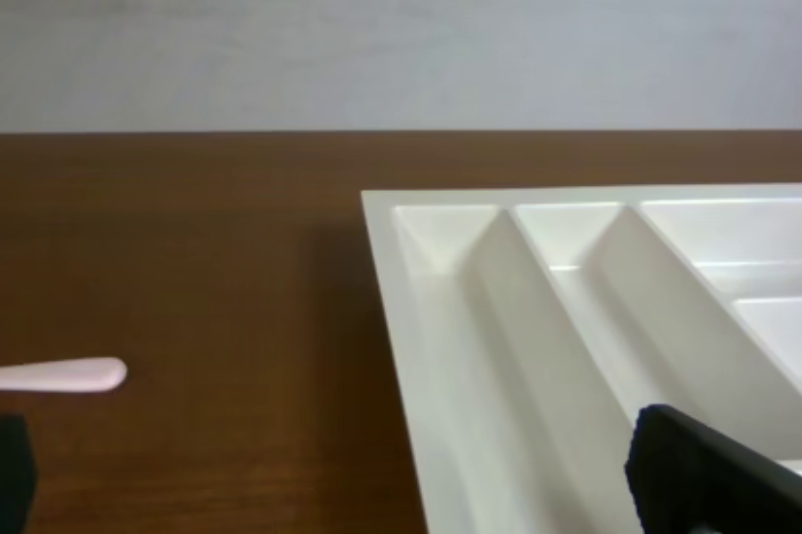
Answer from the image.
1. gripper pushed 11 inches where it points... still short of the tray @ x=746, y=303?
nope
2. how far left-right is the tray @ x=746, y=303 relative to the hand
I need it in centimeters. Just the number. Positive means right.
+21.8
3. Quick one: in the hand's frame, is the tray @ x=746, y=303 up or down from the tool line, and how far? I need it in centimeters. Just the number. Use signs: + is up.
-11.4
